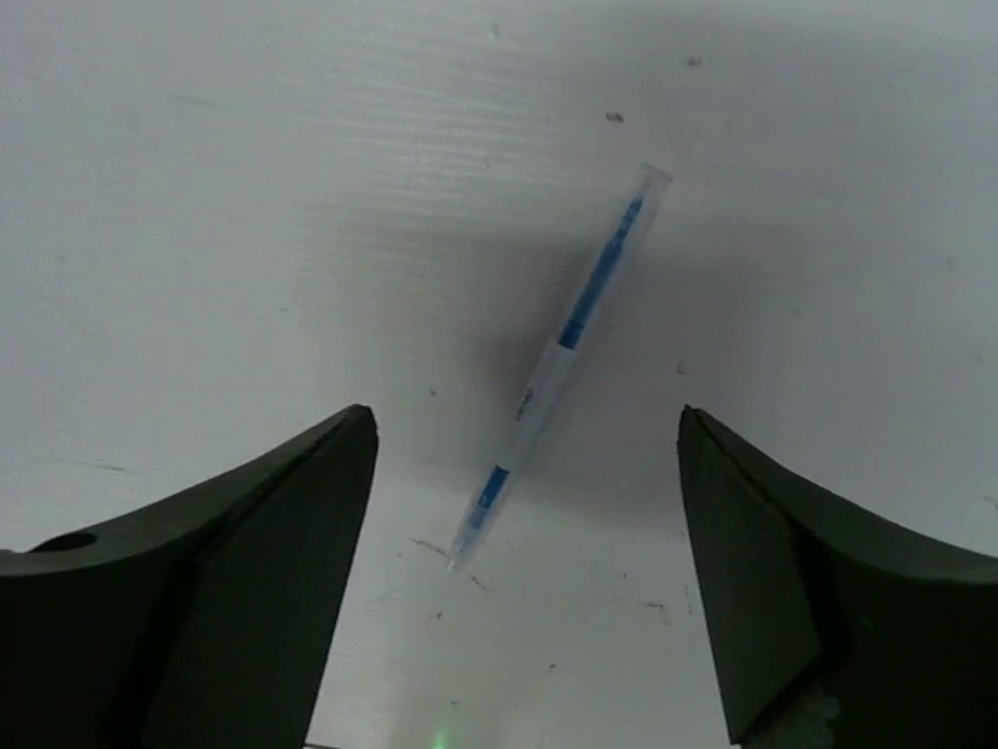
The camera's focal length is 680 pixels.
[request] Report the depth value at the blue pen at (548, 378).
[1] 0.329 m
[2] 0.864 m
[3] 0.533 m
[4] 0.203 m
[reply] 4
[request] Relative to my fingertips, how far to the side is the blue pen at (548, 378), in meters?
[reply] right 0.004 m
